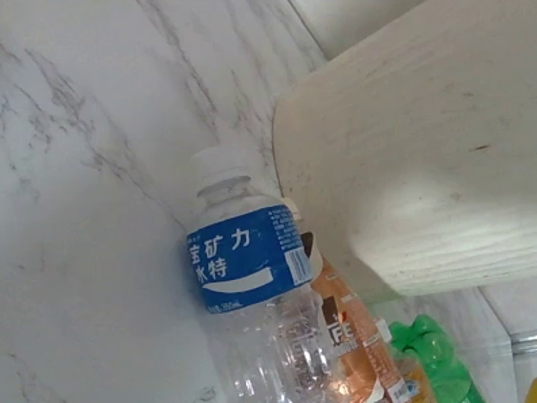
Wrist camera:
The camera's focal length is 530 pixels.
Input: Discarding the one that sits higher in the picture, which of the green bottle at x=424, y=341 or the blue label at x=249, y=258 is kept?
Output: the green bottle
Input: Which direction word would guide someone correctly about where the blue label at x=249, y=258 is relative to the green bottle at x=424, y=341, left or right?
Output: left
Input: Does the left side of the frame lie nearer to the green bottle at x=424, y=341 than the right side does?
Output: no
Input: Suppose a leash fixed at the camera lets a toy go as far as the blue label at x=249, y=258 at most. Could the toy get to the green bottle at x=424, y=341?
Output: no
